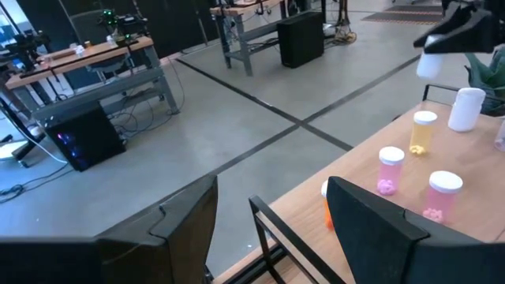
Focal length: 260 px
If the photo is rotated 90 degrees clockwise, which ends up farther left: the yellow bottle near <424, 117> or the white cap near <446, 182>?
The white cap
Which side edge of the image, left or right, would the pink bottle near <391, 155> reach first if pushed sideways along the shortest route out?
Right
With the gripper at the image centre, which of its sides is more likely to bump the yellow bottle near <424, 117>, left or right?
Right
